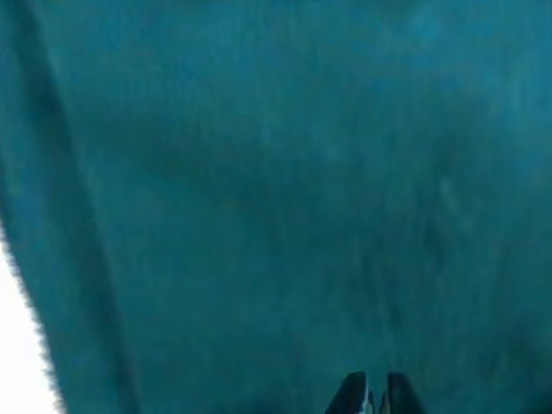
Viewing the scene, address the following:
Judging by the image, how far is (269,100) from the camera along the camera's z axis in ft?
0.438

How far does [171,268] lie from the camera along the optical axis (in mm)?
124

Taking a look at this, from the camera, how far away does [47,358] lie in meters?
0.117

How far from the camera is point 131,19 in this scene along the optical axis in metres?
0.129

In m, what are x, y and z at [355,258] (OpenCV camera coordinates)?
(0.019, 0.013, 0.135)

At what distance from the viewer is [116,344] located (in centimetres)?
12.0

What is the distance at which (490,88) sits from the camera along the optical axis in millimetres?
150

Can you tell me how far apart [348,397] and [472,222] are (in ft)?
0.265

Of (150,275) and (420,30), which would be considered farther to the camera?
(420,30)

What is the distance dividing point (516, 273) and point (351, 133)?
61 mm

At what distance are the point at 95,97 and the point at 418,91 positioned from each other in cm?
7.7

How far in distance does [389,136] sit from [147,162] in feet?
0.192

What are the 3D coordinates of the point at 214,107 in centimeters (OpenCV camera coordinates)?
(-1.3, -2.2, 13.0)

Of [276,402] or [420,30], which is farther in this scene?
[420,30]

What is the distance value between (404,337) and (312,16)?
0.083 meters

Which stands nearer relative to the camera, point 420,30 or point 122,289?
point 122,289

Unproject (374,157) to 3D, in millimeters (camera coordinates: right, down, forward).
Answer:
(25, -13, 139)

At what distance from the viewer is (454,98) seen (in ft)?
0.481

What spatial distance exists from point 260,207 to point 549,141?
0.090 meters

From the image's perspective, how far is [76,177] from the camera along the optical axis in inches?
4.83

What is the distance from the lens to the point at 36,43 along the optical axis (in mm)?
124
